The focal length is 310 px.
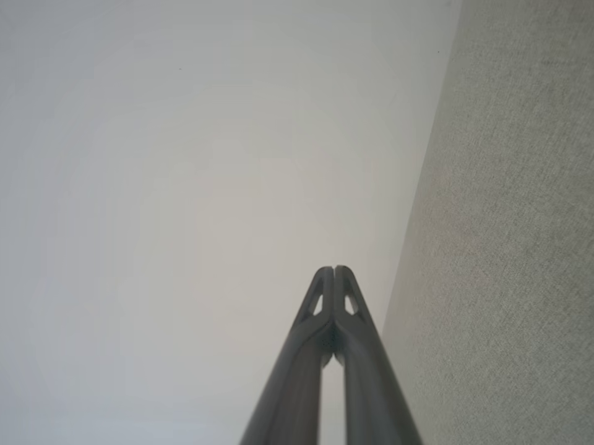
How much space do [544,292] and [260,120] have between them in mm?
494

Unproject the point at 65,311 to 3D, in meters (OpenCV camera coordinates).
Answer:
(-0.549, 0.211, 0.775)

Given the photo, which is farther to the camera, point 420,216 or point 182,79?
point 182,79

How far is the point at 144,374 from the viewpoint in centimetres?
87.0

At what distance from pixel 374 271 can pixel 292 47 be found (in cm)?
48.6

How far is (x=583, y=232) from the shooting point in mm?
127

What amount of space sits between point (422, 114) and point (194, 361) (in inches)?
31.90

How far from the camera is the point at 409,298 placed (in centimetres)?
36.5

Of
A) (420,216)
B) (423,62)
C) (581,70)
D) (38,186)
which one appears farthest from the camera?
(38,186)

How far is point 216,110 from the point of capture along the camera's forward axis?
544 millimetres

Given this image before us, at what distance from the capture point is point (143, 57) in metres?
0.505

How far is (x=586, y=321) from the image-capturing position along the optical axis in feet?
0.406

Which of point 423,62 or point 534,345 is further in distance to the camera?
point 423,62

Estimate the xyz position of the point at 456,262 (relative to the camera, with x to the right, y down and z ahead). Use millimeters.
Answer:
(133, 33, 242)

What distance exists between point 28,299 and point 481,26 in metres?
0.991

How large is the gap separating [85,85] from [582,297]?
67.6 cm

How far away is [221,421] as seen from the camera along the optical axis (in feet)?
3.188

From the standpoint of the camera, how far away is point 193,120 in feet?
1.820

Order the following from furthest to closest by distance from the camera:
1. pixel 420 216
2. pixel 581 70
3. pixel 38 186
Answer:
pixel 38 186 > pixel 420 216 > pixel 581 70

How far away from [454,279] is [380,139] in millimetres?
365

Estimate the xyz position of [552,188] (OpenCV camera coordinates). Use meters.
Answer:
(0.134, -0.018, 0.146)

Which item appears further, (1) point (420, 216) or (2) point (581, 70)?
(1) point (420, 216)

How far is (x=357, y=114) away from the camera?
0.532 meters
